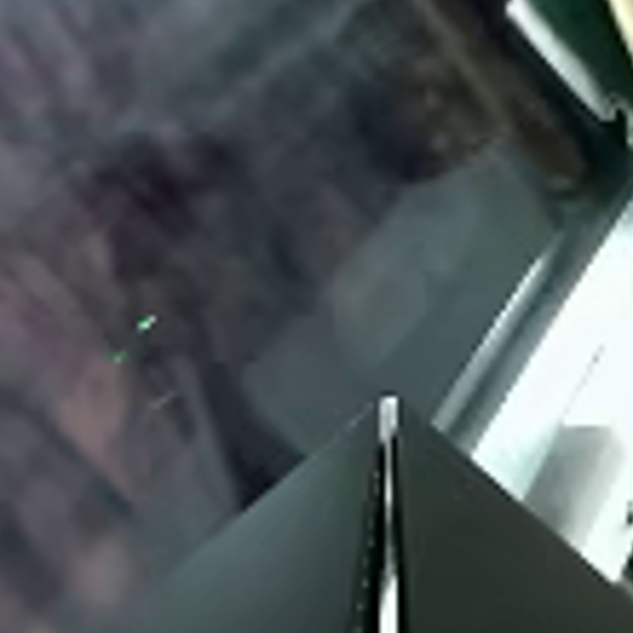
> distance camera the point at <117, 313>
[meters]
0.62 m
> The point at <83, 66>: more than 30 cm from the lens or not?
yes
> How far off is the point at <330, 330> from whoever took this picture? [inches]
28 in
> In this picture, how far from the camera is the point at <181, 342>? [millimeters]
643 mm
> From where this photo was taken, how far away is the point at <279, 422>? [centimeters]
67 cm
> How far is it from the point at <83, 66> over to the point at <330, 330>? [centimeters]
18 cm
